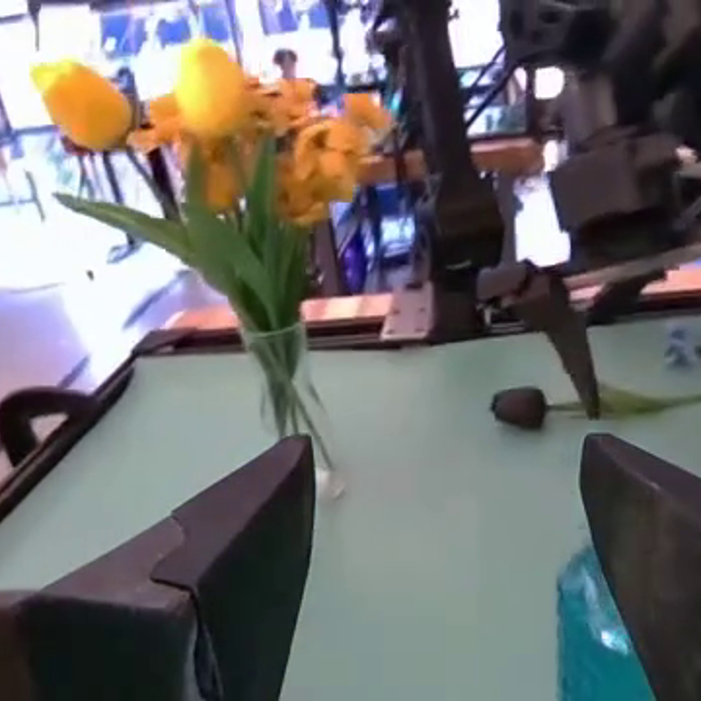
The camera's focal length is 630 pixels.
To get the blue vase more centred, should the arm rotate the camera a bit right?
Yes.

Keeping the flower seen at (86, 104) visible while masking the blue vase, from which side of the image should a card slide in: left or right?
Right.

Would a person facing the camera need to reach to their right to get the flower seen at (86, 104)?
Yes.

